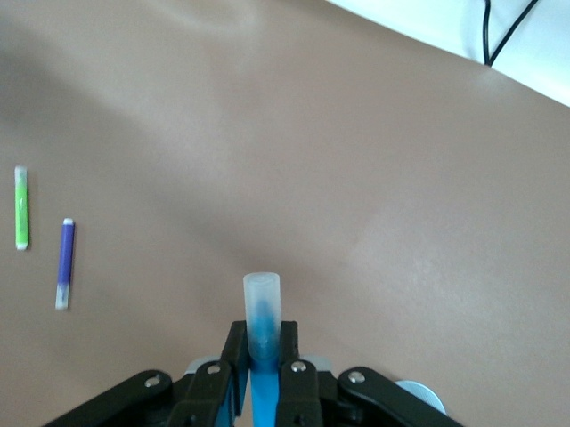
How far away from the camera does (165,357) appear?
477 millimetres

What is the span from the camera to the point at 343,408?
105 millimetres

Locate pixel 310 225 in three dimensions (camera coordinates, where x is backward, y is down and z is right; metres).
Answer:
(-0.464, 0.014, 0.031)

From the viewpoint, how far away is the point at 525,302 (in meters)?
0.404

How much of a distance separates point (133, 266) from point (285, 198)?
24.6 centimetres

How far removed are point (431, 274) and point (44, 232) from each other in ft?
1.891

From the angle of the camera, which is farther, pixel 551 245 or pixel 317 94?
pixel 317 94

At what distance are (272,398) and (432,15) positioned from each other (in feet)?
1.705

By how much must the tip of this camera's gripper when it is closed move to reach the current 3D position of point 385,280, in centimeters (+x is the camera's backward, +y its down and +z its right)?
(-27.3, 2.4, 13.5)

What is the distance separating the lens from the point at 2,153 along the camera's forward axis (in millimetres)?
578

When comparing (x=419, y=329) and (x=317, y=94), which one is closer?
(x=419, y=329)

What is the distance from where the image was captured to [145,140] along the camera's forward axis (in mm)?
528

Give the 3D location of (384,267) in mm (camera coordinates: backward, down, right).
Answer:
(-439, 67, 124)

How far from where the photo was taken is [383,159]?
0.457 meters

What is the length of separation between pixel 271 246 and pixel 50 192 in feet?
1.234

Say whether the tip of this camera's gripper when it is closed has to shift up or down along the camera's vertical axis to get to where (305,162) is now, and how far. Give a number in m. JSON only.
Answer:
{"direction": "up", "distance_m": 0.132}

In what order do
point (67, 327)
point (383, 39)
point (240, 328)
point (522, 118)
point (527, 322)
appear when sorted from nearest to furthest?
point (240, 328)
point (527, 322)
point (522, 118)
point (383, 39)
point (67, 327)

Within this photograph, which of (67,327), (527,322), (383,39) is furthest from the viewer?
(67,327)

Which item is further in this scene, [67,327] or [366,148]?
[67,327]

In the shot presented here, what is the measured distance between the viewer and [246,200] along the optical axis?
0.485 meters

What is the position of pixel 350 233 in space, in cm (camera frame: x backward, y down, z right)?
(-45.2, 2.4, 8.3)

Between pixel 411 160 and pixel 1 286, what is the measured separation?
0.650 m

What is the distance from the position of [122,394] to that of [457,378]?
0.419 metres

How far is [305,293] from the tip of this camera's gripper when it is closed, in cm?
29.5

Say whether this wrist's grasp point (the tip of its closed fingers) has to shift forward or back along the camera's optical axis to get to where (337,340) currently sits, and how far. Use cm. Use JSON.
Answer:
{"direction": "forward", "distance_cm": 27.4}

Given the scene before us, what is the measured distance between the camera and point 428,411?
93mm

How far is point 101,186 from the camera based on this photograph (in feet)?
1.747
